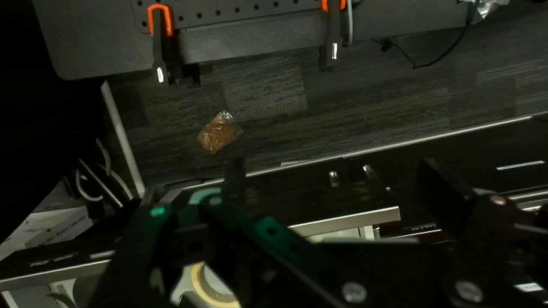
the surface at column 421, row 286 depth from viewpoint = 8 cm.
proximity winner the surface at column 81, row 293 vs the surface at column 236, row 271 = The surface at column 236, row 271.
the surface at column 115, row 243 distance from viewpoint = 47 cm.
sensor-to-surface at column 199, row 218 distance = 11 cm.
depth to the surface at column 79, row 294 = 53 cm.
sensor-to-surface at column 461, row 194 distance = 13 cm.
